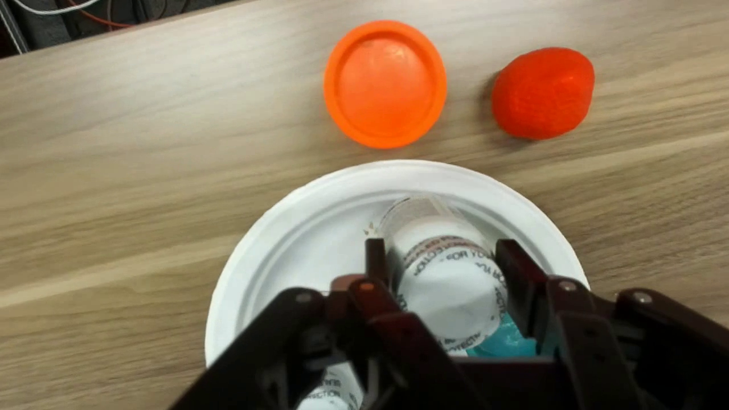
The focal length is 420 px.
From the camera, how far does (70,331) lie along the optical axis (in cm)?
25.0

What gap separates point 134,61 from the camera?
0.717ft

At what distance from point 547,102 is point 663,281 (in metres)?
0.15

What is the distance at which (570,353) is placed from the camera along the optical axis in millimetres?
89

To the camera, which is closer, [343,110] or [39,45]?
[343,110]

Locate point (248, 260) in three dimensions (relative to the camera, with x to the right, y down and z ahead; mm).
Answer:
(-62, 28, 221)

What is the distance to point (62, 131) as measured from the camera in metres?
0.23

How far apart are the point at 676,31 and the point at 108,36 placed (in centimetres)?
29.7

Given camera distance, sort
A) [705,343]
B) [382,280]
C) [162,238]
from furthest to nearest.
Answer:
[162,238], [382,280], [705,343]

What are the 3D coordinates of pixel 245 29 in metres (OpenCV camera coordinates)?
(-0.063, -0.092, 0.216)

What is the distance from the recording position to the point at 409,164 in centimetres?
21.5

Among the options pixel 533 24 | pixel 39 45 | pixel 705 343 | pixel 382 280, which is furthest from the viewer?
pixel 39 45

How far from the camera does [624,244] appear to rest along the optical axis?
0.802 feet

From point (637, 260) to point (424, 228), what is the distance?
0.537 ft

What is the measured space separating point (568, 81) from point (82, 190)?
254 millimetres

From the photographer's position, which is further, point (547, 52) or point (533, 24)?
point (533, 24)

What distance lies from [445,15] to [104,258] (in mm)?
232

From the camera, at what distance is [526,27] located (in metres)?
0.22

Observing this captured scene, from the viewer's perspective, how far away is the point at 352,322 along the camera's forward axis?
0.382 feet

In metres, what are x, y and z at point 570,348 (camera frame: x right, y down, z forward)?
(0.044, 0.031, 0.090)

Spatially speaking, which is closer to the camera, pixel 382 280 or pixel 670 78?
pixel 382 280

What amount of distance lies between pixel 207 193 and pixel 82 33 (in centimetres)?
131.6

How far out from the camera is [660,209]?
0.788 ft
